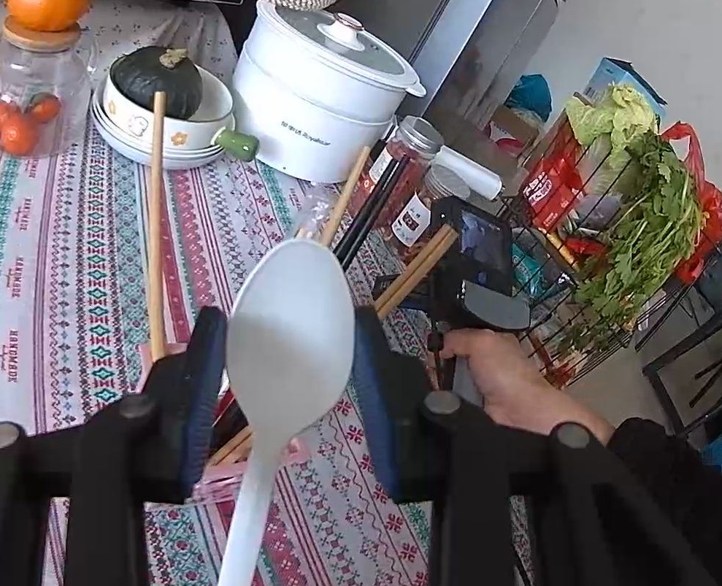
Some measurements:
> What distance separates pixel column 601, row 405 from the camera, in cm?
126.2cm
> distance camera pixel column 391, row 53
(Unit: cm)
58.1cm
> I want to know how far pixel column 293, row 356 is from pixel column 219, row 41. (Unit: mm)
760mm
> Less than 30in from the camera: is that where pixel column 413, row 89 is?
yes
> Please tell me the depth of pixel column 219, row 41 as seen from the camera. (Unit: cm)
68.4cm
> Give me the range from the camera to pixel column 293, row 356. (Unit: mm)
128mm
